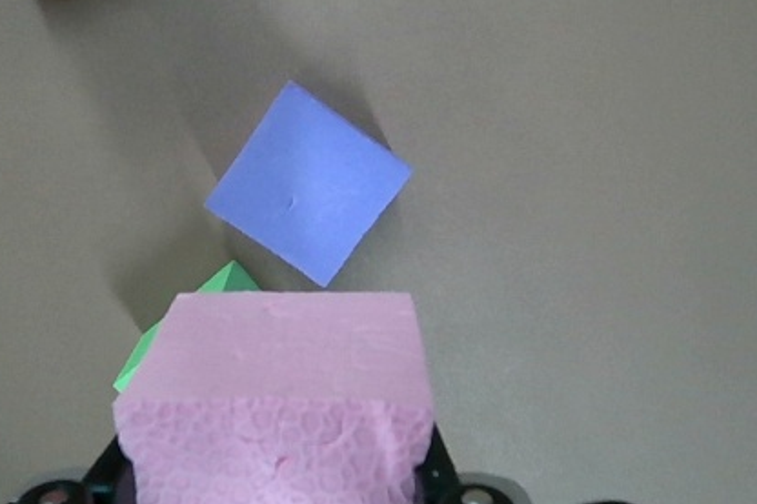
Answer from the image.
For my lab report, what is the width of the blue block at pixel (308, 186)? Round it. 2 inches
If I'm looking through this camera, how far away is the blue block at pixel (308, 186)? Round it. 11 inches
